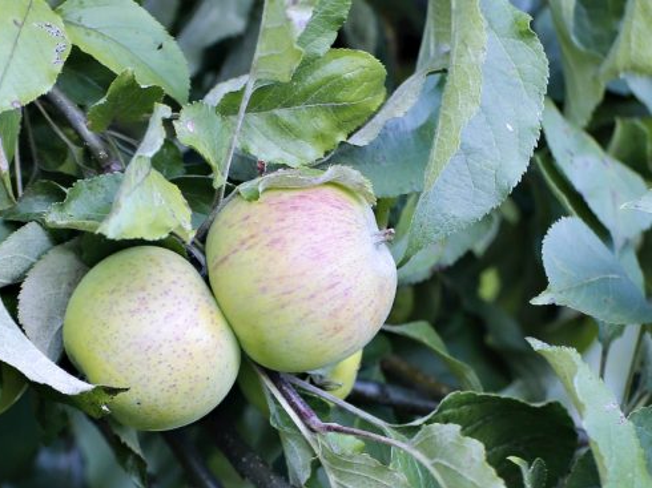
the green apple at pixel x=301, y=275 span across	0.070 m
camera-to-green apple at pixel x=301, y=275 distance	0.582 m
